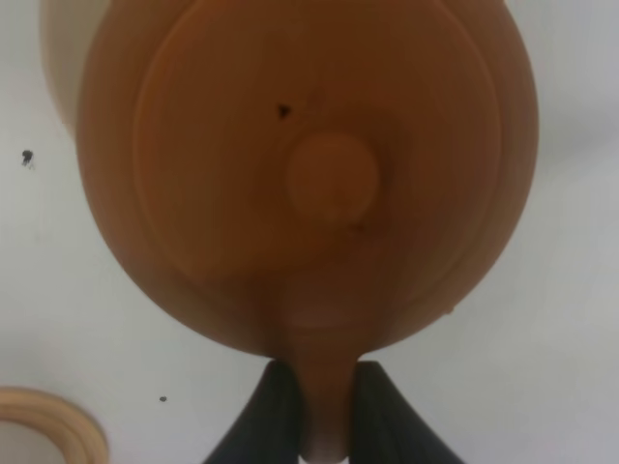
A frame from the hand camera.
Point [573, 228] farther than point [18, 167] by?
58 millimetres
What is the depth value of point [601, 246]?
233 millimetres
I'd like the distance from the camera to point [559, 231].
225 millimetres
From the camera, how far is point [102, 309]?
194 millimetres
